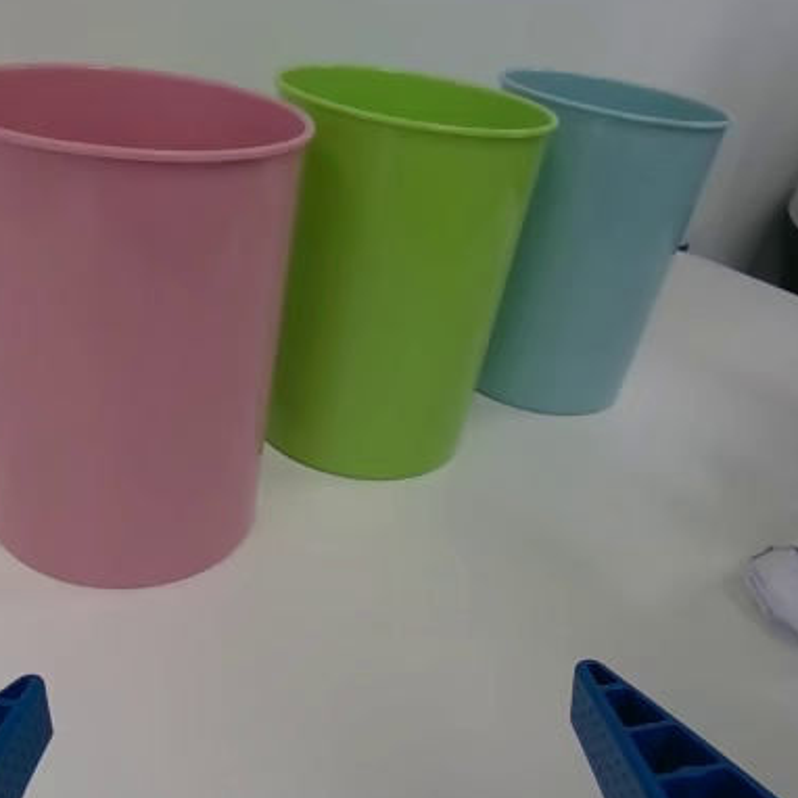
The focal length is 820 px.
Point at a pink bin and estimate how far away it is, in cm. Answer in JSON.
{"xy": [124, 280], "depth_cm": 31.3}
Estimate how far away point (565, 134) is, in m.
0.51
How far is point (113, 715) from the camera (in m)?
0.34
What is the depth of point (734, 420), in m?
0.67
